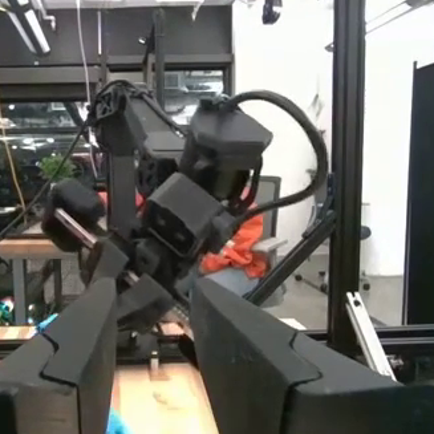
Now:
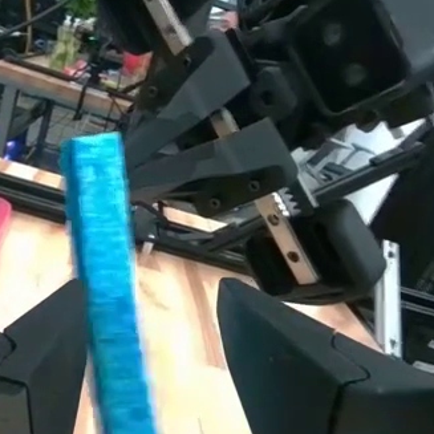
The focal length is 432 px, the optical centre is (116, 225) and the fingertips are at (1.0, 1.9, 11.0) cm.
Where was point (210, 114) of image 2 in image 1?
[118, 277]
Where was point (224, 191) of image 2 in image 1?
[143, 314]
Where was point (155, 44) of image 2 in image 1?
[81, 248]
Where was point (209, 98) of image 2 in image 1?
[110, 273]
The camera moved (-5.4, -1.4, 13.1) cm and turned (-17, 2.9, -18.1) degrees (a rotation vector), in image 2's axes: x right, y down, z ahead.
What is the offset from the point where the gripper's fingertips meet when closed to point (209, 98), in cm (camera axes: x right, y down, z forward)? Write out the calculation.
Same point in image 1: (110, 273)
Lens distortion: small
Without the rotation = (110, 273) rotated by (17, -2.9, 18.1) degrees = (94, 138)
Shift in x = 94 - 209 = -115 px
Pixels from centre = 94 - 116 = -22 px
Depth = (focal length * move right - pixels from centre * move ahead) / shift = (432 * (-5.4) - (-22) * 13.1) / (-115) = (-2332.8 - (-288.2)) / (-115) = -2044.6 / (-115) = 17.8 cm
Right of the camera = (x - centre x) * depth / focal length = (209 - 116) * 17.8 / 432 = 3.8 cm
Down from the camera = (y - centre y) * depth / focal length = (98 - 225) * 17.8 / 432 = -5.2 cm
Offset = (right, down, depth) - fingertips = (3.8, -5.2, 17.8) - (1.0, 1.9, 11.0) = (2.8, -7.1, 6.8) cm
Between the fingers? no
